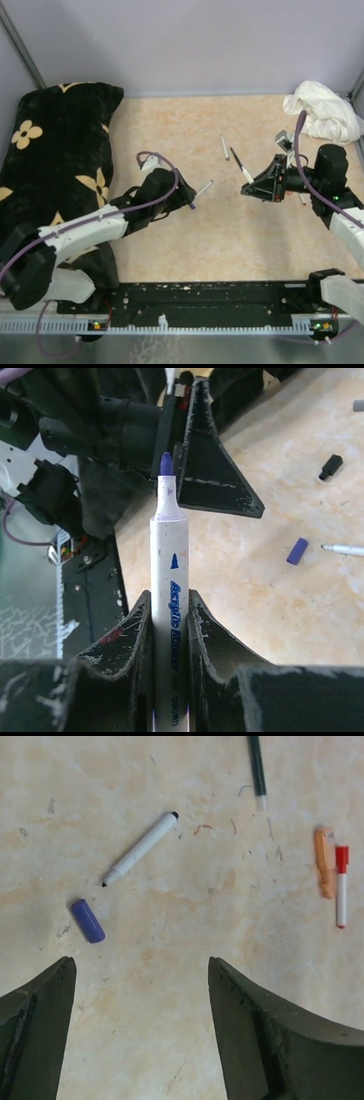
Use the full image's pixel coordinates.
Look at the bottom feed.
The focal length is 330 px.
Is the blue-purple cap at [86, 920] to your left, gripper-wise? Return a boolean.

True

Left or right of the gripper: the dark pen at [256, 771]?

right

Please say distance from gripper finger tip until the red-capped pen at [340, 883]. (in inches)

14.5

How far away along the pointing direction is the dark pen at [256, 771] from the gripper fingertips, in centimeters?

22.3

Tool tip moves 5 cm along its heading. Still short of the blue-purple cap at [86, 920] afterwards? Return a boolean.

True

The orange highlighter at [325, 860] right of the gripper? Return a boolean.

True

